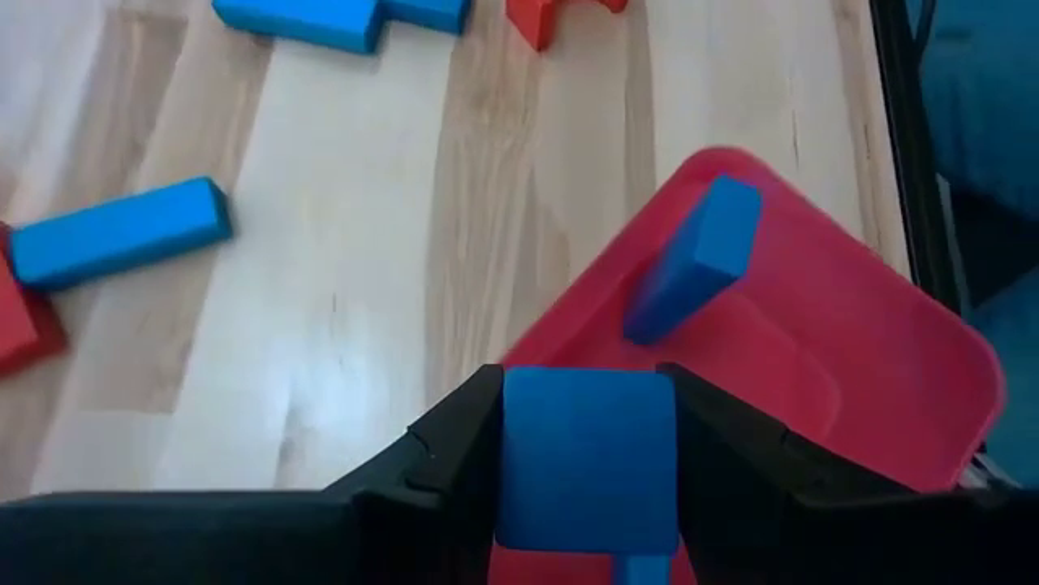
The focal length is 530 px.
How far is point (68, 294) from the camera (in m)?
0.214
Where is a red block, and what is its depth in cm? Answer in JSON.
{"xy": [536, 26], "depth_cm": 25.8}
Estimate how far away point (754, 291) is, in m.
0.231
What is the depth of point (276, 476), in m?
0.203
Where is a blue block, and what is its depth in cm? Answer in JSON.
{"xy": [117, 236], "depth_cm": 20.9}
